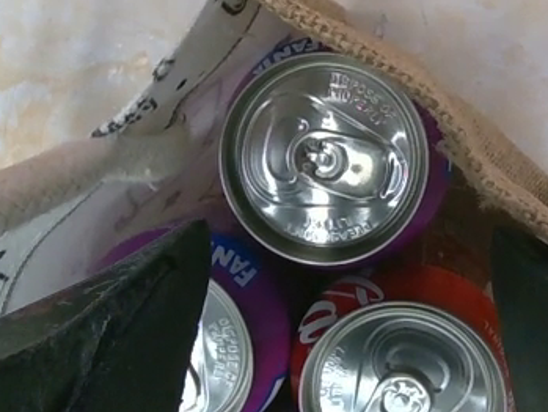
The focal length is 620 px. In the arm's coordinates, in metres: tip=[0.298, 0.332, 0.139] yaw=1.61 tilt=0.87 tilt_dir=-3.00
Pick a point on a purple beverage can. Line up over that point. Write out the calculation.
Purple beverage can: pixel (237, 370)
Where the gripper would land: (355, 234)
Offset right in the picture ≈ -0.032 m
Offset up in the picture ≈ -0.038 m
Picture right, in the arm's axes = (cos(yaw), sin(yaw)) = (cos(1.61), sin(1.61)) = (-0.039, 0.999)
Picture up, in the arm's axes = (-sin(yaw), cos(yaw)) = (-0.999, -0.039)
Move = offset right × picture right + offset up × picture up = -0.032 × (-0.039, 0.999) + (-0.038) × (-0.999, -0.039) = (0.039, -0.030) m
Target = tip + move = (0.298, 0.332) + (0.039, -0.030) = (0.337, 0.302) m
Length of the move = √(0.039² + (-0.030)²) = 0.049 m
Lined up before the move (within 0.02 m)? 0.049 ≥ 0.02, so no
